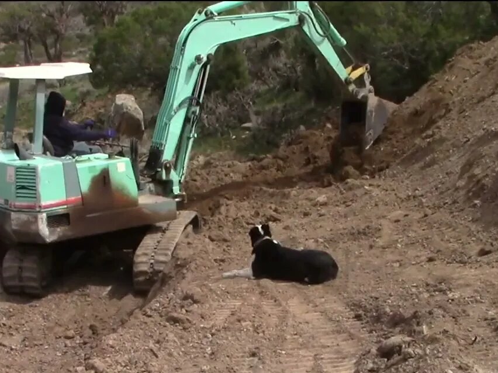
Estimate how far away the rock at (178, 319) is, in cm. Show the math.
Endpoints: (166, 317), (190, 320)
Physical size ≈ 20.4 cm
Apparent size = √((190 − 166)² + (320 − 317)²) = 24 px
Focal length ≈ 860 px
Distance from the camera = focal length × physical size / apparent size = 860 × 20.4 / 24 = 731.0 cm
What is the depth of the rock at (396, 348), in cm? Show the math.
Endpoints: (377, 354), (409, 337)
Physical size ≈ 26.9 cm
Apparent size = √((409 − 377)² + (354 − 337)²) = 36 px
Distance from the camera = focal length × physical size / apparent size = 860 × 26.9 / 36 = 642.6 cm
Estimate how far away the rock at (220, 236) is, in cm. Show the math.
Endpoints: (207, 235), (230, 237)
Physical size ≈ 27.3 cm
Apparent size = √((230 − 207)² + (237 − 235)²) = 23 px
Distance from the camera = focal length × physical size / apparent size = 860 × 27.3 / 23 = 1020.8 cm
